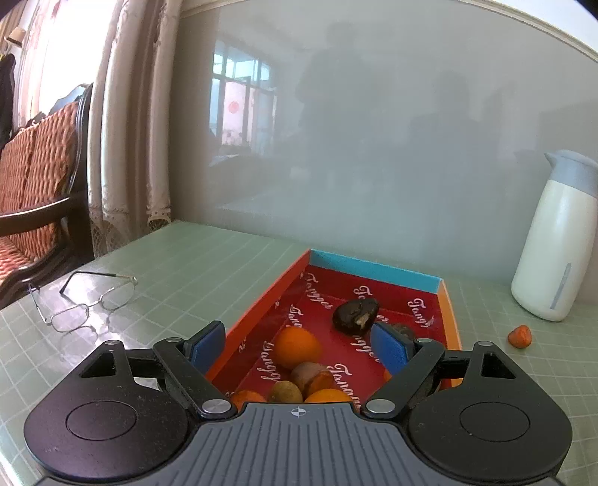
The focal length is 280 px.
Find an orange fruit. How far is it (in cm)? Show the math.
Position in the image: (295, 345)
Edges: (275, 339), (317, 360)
Apparent size = √((317 − 275)² + (360 − 339)²) = 47 px
Actual size ≈ 3.8 cm
Distance = focal length × actual size ÷ apparent size = 280 × 3.8 ÷ 47 = 22.6 cm
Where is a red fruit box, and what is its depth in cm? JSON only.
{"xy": [304, 297], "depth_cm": 33.7}
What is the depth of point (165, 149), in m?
0.537
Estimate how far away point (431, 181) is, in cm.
43.0
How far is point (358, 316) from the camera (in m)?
0.270
